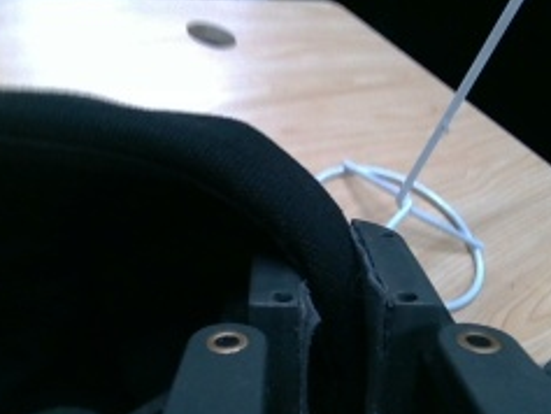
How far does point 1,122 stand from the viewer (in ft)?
0.288

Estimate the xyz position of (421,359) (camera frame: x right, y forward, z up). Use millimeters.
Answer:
(22, 76, -23)

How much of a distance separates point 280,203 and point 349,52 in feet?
1.717

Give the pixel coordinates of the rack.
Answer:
[431, 203]

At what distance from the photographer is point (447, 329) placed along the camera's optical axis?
0.235ft

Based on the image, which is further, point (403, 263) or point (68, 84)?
point (68, 84)

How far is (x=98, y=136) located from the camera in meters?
0.087

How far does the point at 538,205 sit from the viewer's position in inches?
17.70

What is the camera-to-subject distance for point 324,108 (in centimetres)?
46.1

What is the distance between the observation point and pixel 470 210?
1.349ft

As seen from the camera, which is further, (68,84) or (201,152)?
(68,84)

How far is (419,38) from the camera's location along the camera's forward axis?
1.463 metres

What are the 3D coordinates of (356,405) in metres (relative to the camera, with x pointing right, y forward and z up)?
(0.015, 0.088, -0.036)

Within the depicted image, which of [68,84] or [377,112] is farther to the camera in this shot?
[377,112]

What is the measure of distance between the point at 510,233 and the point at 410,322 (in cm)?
36.5

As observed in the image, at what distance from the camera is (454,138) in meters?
0.497

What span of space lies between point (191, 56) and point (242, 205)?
0.399m

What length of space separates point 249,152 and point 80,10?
438 mm
